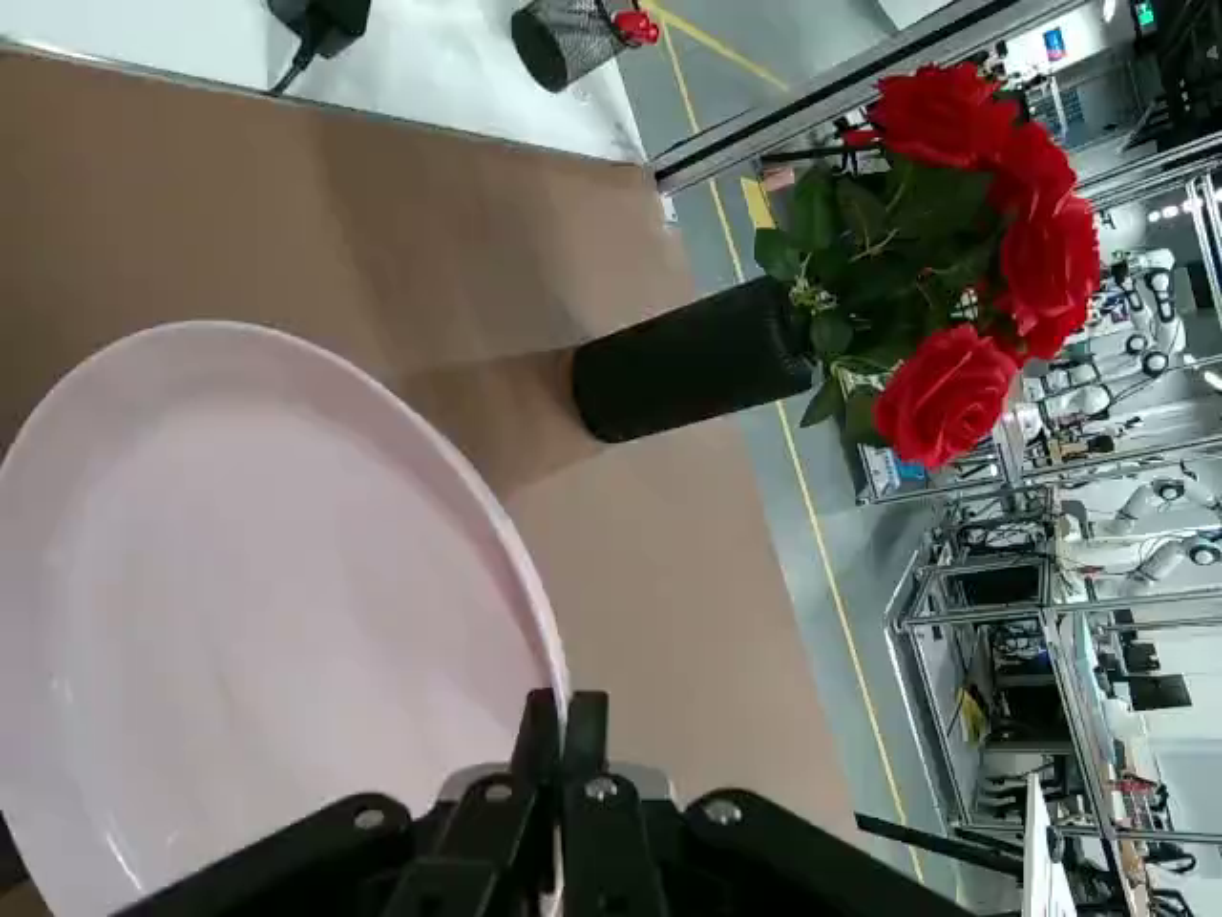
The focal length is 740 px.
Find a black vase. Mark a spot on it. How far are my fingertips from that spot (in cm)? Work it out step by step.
Where the fingertips would meet: pixel (573, 721), depth ≈ 15.6 cm
Black vase: pixel (732, 352), depth ≈ 55.5 cm
Ahead = object depth - fingertip depth = 55.5 - 15.6 = 39.9 cm
Right of the fingertips ≈ 9.7 cm
Down from the fingertips ≈ -13.7 cm
Total distance = √(ahead² + right² + down²) = √(39.9² + 9.7² + (-13.7)²) = 43.3 cm
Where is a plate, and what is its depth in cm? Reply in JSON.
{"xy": [273, 602], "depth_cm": 18.5}
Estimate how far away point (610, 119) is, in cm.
81.2
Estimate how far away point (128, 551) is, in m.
0.186
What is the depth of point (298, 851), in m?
0.094
